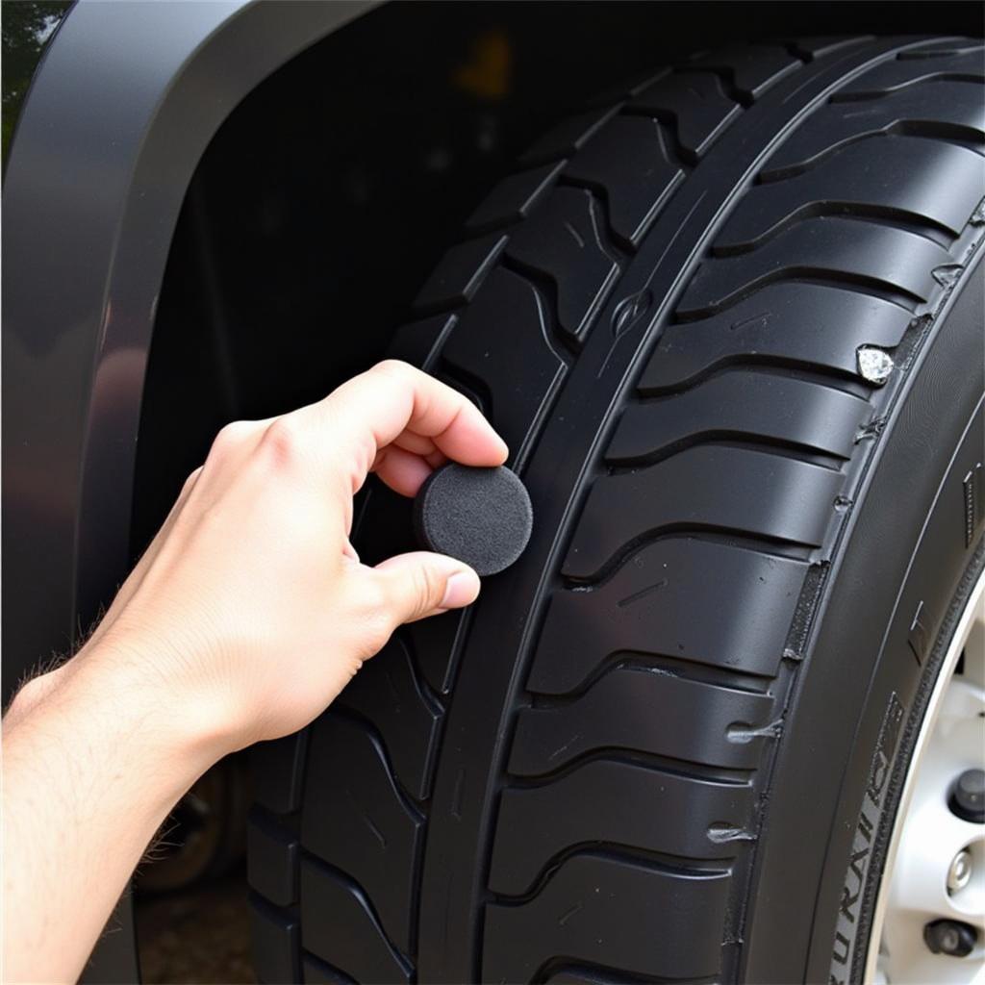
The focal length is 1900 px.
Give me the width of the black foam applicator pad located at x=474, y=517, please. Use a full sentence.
The span of the black foam applicator pad located at x=474, y=517 from edge to edge is 3.8 centimetres.
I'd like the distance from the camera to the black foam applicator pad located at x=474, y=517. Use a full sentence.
Seen from the camera, the black foam applicator pad located at x=474, y=517 lies at a depth of 60.3 centimetres.
